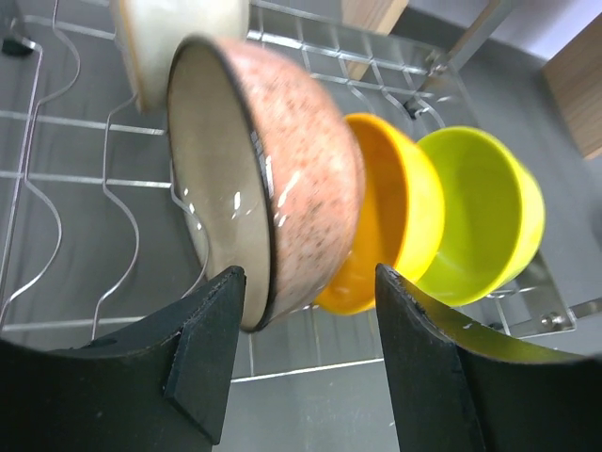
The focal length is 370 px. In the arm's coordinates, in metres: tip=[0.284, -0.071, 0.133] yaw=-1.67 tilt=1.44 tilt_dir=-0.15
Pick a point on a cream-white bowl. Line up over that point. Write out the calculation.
Cream-white bowl: at (151, 27)
Where the gripper would land: (308, 273)
Error right in the image ~ -0.082 m
Error up in the image ~ 0.098 m
Image right, in the arm's axes = (cos(yaw), sin(yaw)) = (cos(-1.67), sin(-1.67)) = (-0.099, -0.995)
Image up, in the arm's axes = (-sin(yaw), cos(yaw)) = (0.995, -0.099)
Move = error right * image right + error up * image up = -0.082 * (-0.099, -0.995) + 0.098 * (0.995, -0.099) = (0.106, 0.072) m
New position = tip + move = (0.284, -0.071) + (0.106, 0.072) = (0.390, 0.001) m
Distance to move = sqrt(0.106**2 + 0.072**2) = 0.128 m
Already lined up (within 0.02 m)? 0.128 >= 0.02, so no
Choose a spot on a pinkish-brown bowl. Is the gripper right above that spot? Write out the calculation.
Pinkish-brown bowl: at (268, 164)
Where the gripper would land: (308, 273)
Error right in the image ~ -0.029 m
Error up in the image ~ 0.016 m
Image right, in the arm's axes = (cos(yaw), sin(yaw)) = (cos(-1.67), sin(-1.67)) = (-0.099, -0.995)
Image up, in the arm's axes = (-sin(yaw), cos(yaw)) = (0.995, -0.099)
Move = error right * image right + error up * image up = -0.029 * (-0.099, -0.995) + 0.016 * (0.995, -0.099) = (0.019, 0.027) m
New position = tip + move = (0.284, -0.071) + (0.019, 0.027) = (0.303, -0.044) m
Distance to move = sqrt(0.019**2 + 0.027**2) = 0.033 m
Lined up (within 0.02 m)? 0.033 >= 0.02, so no
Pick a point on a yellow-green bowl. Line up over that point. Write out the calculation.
Yellow-green bowl: at (494, 200)
Where the gripper would land: (308, 273)
Error right in the image ~ 0.136 m
Error up in the image ~ 0.081 m
Image right, in the arm's axes = (cos(yaw), sin(yaw)) = (cos(-1.67), sin(-1.67)) = (-0.099, -0.995)
Image up, in the arm's axes = (-sin(yaw), cos(yaw)) = (0.995, -0.099)
Move = error right * image right + error up * image up = 0.136 * (-0.099, -0.995) + 0.081 * (0.995, -0.099) = (0.067, -0.143) m
New position = tip + move = (0.284, -0.071) + (0.067, -0.143) = (0.351, -0.214) m
Distance to move = sqrt(0.067**2 + (-0.143)**2) = 0.158 m
Already lined up (within 0.02 m)? 0.158 >= 0.02, so no
